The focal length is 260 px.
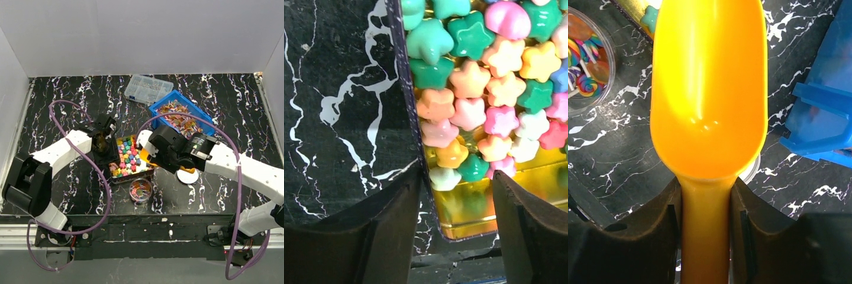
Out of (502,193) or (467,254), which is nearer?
(502,193)

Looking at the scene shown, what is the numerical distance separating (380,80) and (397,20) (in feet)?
0.208

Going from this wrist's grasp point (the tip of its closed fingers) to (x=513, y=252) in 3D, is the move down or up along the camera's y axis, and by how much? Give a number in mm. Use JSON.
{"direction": "down", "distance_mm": 23}

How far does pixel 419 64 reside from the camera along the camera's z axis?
13.2cm

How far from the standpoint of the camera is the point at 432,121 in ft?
0.503

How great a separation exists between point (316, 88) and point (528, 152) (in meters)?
0.143

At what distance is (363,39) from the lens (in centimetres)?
13.8

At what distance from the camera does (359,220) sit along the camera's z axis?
0.252 feet

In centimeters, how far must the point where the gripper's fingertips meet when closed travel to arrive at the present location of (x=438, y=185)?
4.3

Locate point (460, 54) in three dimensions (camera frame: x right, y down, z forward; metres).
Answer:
(0.017, -0.044, 0.128)

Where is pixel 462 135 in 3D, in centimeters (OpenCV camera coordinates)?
(2.6, -0.4, 17.4)

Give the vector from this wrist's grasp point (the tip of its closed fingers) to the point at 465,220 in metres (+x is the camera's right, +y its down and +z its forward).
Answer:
(0.010, 0.036, 0.029)

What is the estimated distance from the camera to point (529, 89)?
146mm

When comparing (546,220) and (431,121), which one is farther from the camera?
(431,121)

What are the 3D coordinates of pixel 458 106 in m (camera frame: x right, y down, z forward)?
(0.020, -0.021, 0.153)

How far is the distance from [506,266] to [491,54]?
4.03 inches

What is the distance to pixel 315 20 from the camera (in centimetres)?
13.1

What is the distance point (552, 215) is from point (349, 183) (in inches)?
6.29

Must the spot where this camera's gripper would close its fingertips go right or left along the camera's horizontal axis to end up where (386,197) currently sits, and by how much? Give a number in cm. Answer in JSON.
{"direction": "left", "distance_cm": 3.2}

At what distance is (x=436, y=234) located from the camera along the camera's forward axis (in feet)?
0.860

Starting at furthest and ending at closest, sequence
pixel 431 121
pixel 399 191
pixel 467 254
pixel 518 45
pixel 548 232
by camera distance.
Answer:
1. pixel 467 254
2. pixel 431 121
3. pixel 518 45
4. pixel 399 191
5. pixel 548 232

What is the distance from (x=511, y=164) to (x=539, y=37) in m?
0.090

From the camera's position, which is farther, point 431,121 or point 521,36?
point 431,121

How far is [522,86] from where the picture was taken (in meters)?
0.145

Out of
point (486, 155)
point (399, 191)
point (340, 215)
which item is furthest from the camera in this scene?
point (486, 155)

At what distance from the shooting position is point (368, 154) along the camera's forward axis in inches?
7.36

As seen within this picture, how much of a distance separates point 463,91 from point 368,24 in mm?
60
